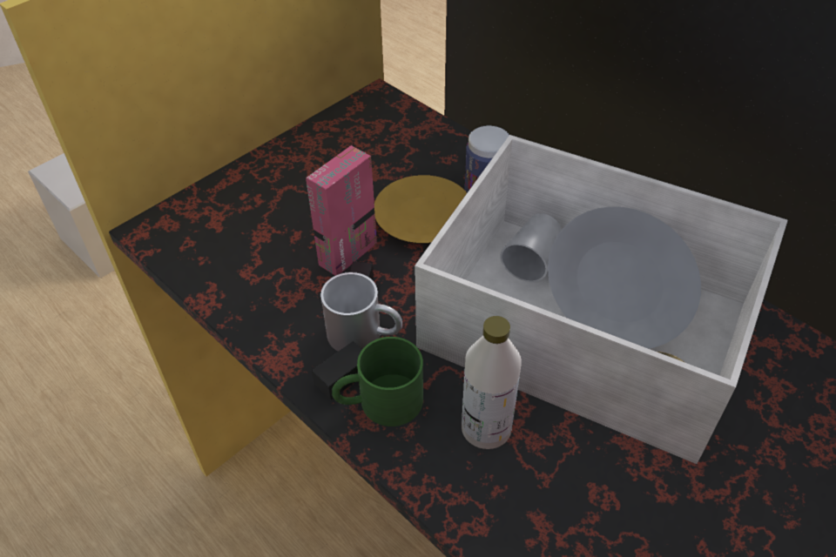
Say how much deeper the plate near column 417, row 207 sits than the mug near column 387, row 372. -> 0.23 metres.
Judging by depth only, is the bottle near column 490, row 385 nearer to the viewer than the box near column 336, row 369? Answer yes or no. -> Yes.
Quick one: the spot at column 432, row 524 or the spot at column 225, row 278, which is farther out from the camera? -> The spot at column 225, row 278.
